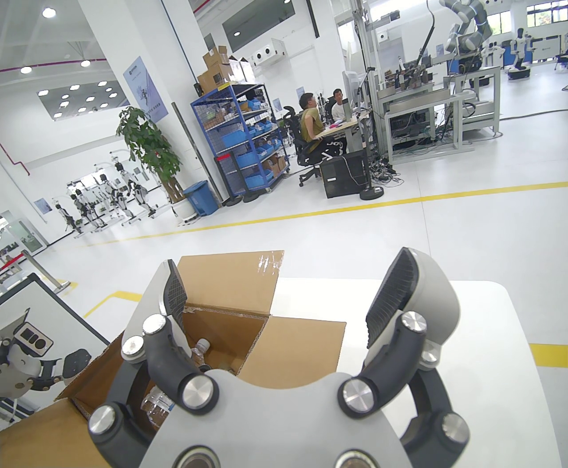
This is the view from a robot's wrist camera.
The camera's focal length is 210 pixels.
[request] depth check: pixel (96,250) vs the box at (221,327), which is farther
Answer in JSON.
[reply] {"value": "pixel (96,250)"}
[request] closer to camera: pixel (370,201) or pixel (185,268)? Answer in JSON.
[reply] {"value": "pixel (185,268)"}
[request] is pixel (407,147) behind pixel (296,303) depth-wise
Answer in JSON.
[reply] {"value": true}
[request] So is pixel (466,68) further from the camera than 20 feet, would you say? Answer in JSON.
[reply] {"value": false}
